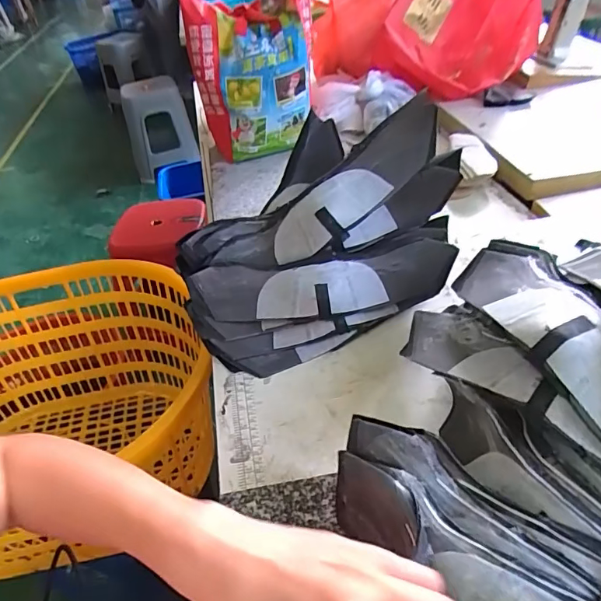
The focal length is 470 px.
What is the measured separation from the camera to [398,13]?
103.7 cm

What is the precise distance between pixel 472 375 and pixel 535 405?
2.26 inches

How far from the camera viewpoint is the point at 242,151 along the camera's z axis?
1006 millimetres

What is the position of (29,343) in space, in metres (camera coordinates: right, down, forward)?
(-0.535, 0.084, 0.881)

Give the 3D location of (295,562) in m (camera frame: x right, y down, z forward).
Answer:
(-0.003, 0.142, 0.249)

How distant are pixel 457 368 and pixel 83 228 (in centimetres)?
249.0

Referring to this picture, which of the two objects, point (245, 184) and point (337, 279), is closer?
point (337, 279)

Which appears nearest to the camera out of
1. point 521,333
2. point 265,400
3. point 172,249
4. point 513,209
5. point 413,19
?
point 521,333

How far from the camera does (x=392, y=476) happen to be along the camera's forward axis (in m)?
0.349

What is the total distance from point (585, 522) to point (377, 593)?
177 mm

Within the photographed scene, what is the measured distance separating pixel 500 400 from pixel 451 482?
84 mm

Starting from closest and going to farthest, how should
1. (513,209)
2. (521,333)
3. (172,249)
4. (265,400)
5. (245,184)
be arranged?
(521,333), (265,400), (513,209), (245,184), (172,249)

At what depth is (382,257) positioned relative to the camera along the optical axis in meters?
0.557

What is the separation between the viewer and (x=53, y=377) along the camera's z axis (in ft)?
3.074

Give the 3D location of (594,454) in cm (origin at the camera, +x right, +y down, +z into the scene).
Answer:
(20.7, 11.0, 34.8)

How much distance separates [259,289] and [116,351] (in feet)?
1.664

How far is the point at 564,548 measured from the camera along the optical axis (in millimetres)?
312

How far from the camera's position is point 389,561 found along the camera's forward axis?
26.3 cm

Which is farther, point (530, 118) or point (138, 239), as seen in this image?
point (138, 239)

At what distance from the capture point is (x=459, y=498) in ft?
1.117

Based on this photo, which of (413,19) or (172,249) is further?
(172,249)

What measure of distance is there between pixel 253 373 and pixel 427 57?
858 millimetres

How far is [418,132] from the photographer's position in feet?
1.684
